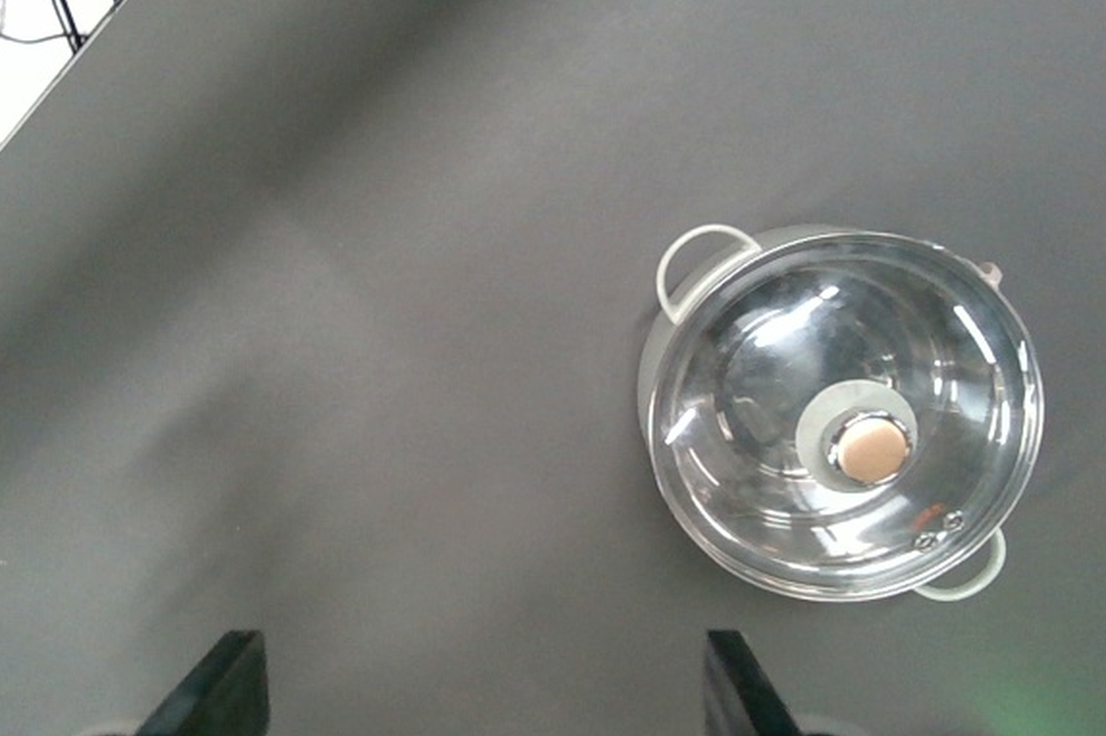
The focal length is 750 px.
Input: width of the steel pot?
Output: 0.241 metres
Input: Camera distance of the steel pot?
Output: 0.412 metres
